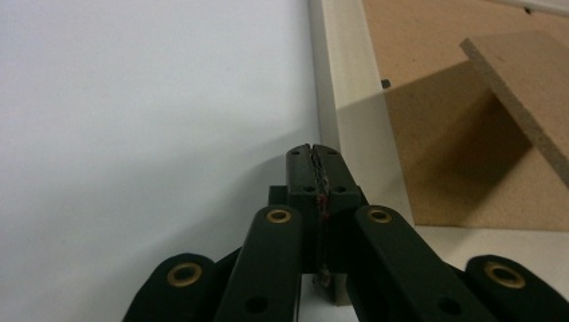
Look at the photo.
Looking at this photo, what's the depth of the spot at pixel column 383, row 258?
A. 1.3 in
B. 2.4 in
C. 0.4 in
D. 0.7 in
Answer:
B.
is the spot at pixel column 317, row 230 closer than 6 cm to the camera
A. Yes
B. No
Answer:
B.
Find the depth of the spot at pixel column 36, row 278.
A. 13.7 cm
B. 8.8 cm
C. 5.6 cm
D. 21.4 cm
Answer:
B.
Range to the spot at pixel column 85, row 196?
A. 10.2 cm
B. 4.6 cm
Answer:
A.
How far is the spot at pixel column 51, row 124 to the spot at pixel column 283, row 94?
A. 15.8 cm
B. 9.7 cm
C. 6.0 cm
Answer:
B.
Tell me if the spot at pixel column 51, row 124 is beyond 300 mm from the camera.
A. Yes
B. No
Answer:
B.
